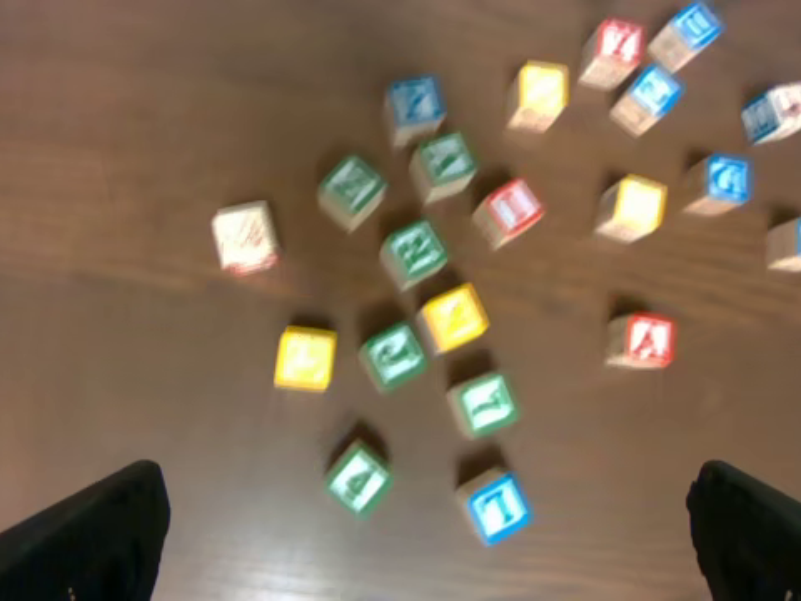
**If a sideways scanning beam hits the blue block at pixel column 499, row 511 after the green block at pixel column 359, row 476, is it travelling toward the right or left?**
right

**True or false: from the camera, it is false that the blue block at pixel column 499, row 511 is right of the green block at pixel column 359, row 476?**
false

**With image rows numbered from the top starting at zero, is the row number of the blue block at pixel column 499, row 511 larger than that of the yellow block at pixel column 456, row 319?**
yes

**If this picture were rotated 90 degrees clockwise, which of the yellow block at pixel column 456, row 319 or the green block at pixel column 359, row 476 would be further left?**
the green block

